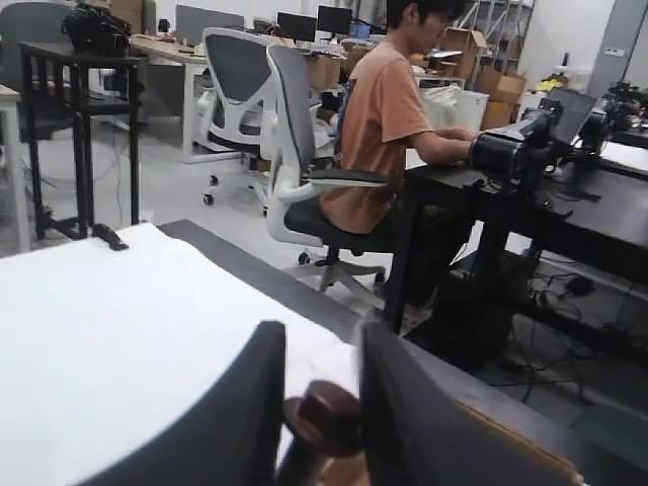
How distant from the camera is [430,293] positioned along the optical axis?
1.79 metres

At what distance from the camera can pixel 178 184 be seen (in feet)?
10.42

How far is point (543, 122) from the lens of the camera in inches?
44.24

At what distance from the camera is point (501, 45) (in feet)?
17.92

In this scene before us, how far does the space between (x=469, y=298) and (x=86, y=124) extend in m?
1.59

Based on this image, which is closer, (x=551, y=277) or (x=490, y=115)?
(x=551, y=277)

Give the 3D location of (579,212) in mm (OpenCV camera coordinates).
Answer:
(641, -23, 1261)

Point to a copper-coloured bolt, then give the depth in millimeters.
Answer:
(320, 417), 105 millimeters

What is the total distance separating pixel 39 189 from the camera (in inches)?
87.99

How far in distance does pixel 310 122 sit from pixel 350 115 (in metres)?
0.24

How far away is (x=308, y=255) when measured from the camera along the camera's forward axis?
7.673 ft

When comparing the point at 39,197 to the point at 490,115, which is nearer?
the point at 39,197

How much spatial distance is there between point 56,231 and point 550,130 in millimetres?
2139

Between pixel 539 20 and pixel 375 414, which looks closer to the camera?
pixel 375 414

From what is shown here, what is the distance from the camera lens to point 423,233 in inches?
60.33

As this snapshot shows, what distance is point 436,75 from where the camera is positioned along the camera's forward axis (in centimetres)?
554.6

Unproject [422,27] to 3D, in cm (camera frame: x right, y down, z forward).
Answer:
(31.6, -62.8, 162.1)

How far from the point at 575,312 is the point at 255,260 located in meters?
1.90
